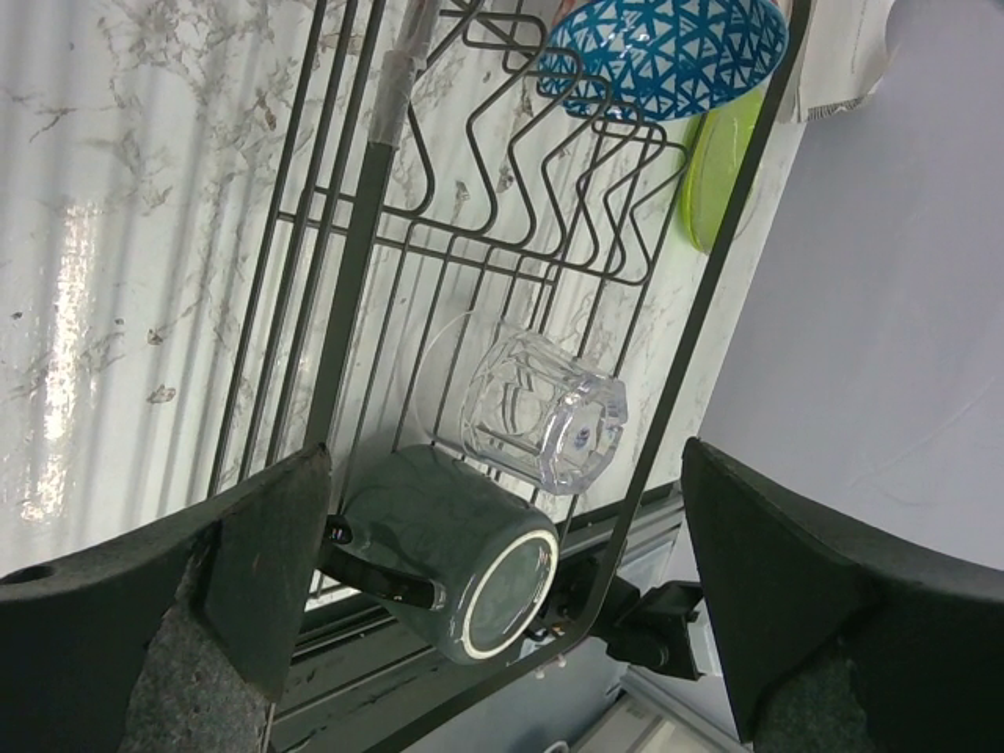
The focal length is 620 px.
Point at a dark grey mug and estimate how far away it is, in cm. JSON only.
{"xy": [458, 557], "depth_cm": 28.2}
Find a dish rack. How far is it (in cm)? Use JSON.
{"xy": [524, 212], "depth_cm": 38.5}
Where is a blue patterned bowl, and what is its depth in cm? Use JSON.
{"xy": [678, 58], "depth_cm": 33.0}
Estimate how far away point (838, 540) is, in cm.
8.5
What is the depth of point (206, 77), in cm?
22.2
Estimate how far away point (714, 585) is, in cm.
12.4
